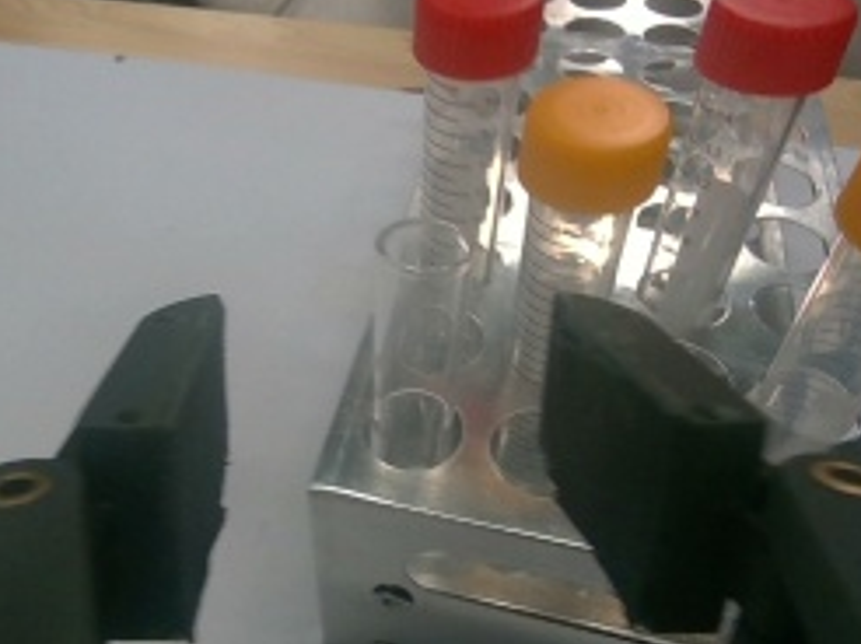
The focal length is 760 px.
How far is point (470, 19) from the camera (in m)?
0.117
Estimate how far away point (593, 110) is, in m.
0.108
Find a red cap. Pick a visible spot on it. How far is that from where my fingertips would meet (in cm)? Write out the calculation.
Where the fingertips would meet: at (392, 408), depth ≈ 11.2 cm
Red cap: at (477, 5), depth ≈ 11.9 cm
Forward = object depth - fingertip depth = 11.9 - 11.2 = 0.7 cm
Right of the fingertips ≈ 1.4 cm
Down from the fingertips ≈ -6.3 cm
Distance = √(forward² + right² + down²) = √(0.7² + 1.4² + (-6.3)²) = 6.5 cm
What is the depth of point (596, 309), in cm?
9.8
